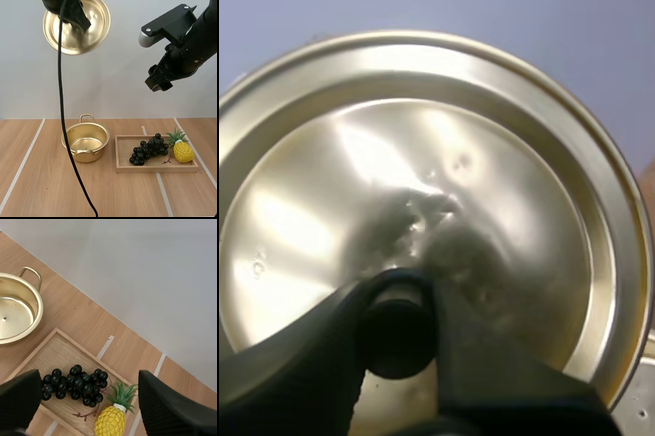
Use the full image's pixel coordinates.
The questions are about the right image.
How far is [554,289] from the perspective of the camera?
0.144 metres

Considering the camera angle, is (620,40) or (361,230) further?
(620,40)

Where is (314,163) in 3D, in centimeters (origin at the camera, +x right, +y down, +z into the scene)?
(-4.6, -2.1, 14.2)

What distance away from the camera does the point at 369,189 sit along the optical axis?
0.142 meters

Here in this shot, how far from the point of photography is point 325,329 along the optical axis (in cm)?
8.7

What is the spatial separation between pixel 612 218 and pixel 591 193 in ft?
0.039

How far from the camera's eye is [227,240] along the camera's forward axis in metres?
0.144

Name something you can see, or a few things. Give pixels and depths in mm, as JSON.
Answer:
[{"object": "lid", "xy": [421, 167], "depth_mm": 142}]

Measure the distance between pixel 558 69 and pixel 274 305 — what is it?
0.350m

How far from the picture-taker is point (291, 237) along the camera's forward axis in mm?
143

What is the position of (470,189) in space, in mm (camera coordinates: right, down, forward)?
(13, -11, 142)

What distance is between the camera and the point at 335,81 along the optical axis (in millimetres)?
132

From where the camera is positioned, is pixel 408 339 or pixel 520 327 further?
pixel 520 327

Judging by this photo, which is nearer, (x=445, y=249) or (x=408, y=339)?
(x=408, y=339)

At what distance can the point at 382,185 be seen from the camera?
142mm

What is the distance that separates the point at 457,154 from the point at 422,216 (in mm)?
27

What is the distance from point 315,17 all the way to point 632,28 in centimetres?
34.8

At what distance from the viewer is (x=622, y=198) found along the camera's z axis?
13.5 cm
